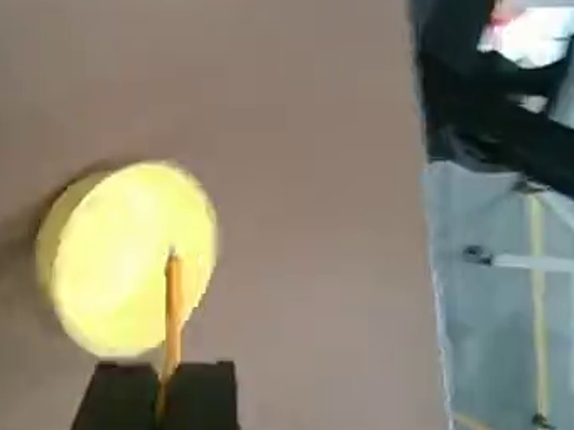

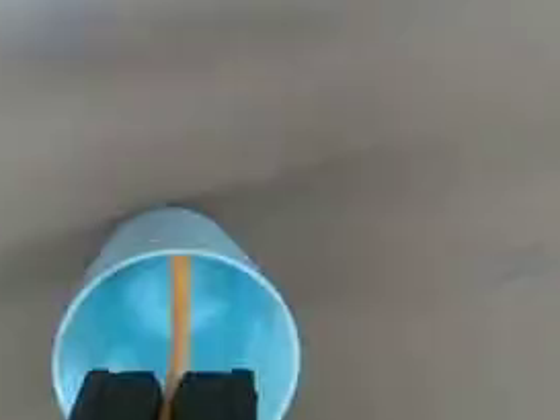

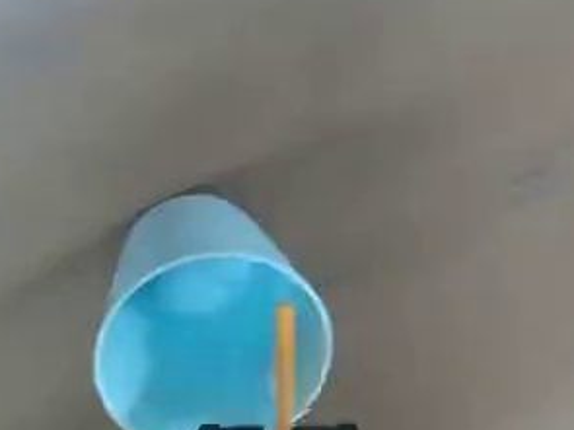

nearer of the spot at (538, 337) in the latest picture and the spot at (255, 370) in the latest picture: the spot at (255, 370) in the latest picture
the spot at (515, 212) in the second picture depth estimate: 0.341 m
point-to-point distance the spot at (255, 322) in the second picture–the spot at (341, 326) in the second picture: 0.059 m
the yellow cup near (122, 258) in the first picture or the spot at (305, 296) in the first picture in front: the yellow cup near (122, 258) in the first picture
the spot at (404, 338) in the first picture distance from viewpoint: 0.745 m
